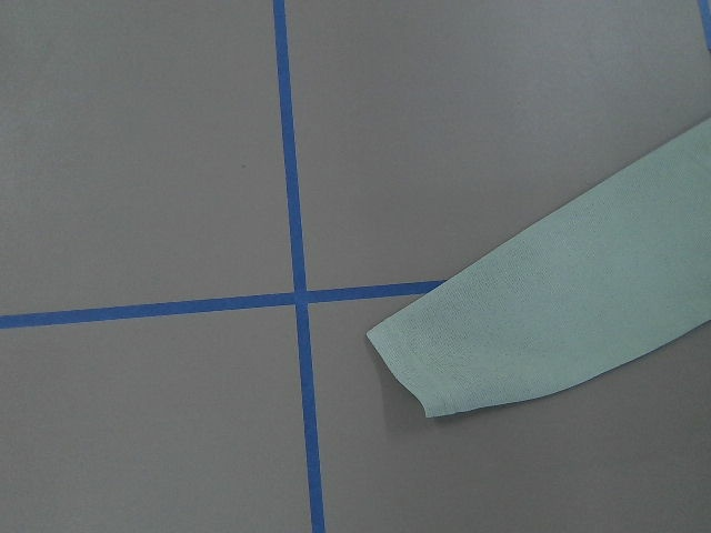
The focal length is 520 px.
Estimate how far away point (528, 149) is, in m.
0.452
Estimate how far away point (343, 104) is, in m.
0.442
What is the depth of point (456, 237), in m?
0.437
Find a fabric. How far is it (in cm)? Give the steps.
Pixel: (603, 282)
Edge pixels: (536, 223), (619, 364)
Size in pixels = √((619 - 536)² + (364 - 223)²) = 164 px
True size ≈ 13.6 cm
Distance = focal length · true size / size in pixels = 520 · 13.6 / 164 = 43.1 cm
